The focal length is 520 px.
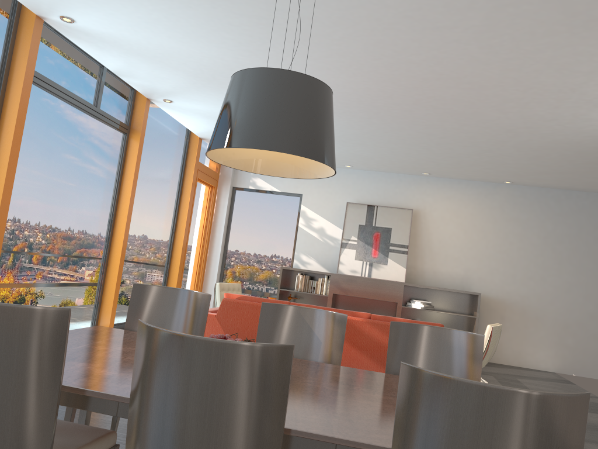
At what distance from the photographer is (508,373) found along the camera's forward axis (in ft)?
26.0

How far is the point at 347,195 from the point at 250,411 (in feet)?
27.8

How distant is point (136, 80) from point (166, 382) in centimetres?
553

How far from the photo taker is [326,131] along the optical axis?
6.93 ft

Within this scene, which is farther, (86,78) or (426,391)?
(86,78)

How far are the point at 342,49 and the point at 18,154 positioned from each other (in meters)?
3.09

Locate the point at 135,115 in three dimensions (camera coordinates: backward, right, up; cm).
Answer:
(-691, -218, 139)

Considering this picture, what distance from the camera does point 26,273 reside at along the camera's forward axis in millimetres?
5292

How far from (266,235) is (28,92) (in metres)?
5.73

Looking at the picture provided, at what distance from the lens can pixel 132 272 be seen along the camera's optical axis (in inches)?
295

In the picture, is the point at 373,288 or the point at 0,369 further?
the point at 373,288

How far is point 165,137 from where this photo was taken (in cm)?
801

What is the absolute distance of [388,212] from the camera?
9.41 metres

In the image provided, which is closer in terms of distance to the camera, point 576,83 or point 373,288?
point 576,83

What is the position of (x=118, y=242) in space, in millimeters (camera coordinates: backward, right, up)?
(-6739, -2344, -298)

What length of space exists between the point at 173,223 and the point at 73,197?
9.11ft

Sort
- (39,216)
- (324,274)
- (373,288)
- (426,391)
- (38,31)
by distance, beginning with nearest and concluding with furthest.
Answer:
(426,391)
(38,31)
(39,216)
(373,288)
(324,274)

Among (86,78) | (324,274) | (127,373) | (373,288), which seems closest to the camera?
(127,373)

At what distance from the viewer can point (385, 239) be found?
928cm

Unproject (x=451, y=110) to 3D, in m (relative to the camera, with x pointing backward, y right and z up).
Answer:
(-5.80, 1.71, 1.23)

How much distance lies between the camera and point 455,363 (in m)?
2.70

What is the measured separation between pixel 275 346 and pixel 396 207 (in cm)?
838

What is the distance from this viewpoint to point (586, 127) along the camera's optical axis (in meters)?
5.77
